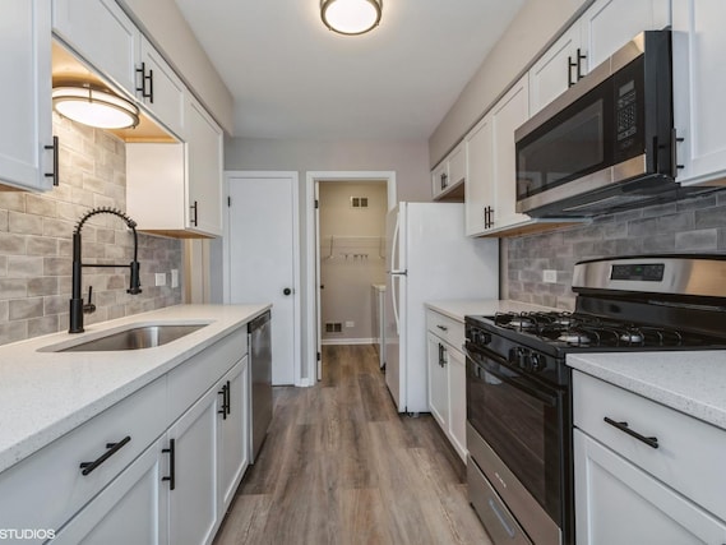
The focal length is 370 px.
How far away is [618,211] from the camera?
1.62 m

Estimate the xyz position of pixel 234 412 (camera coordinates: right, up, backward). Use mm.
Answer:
(-613, -667, -1769)

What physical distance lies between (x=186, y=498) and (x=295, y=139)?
10.3 ft

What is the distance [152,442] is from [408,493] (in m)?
1.38

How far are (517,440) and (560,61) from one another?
5.10 feet

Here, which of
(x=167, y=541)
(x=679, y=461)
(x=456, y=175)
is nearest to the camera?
(x=679, y=461)

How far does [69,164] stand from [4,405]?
123 cm

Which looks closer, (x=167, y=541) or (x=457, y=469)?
(x=167, y=541)

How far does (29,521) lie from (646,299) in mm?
1796

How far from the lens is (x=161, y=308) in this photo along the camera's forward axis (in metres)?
2.31

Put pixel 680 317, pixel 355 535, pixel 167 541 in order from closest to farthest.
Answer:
pixel 167 541 → pixel 680 317 → pixel 355 535

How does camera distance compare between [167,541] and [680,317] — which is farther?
[680,317]

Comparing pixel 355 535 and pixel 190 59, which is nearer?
pixel 355 535

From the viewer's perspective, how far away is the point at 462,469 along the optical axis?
6.92 ft

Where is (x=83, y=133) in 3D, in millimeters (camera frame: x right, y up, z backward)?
(-1229, 611, -1630)

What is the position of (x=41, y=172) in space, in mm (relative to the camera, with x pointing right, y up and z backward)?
(-867, 268, -998)

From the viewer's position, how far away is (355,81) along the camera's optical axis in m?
2.56

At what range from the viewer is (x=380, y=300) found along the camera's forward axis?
4.40 meters

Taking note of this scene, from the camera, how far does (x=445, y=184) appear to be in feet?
10.6

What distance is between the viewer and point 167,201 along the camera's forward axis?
196 centimetres

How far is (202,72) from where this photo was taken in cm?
217

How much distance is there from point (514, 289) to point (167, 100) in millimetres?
2369

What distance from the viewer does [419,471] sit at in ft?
6.87
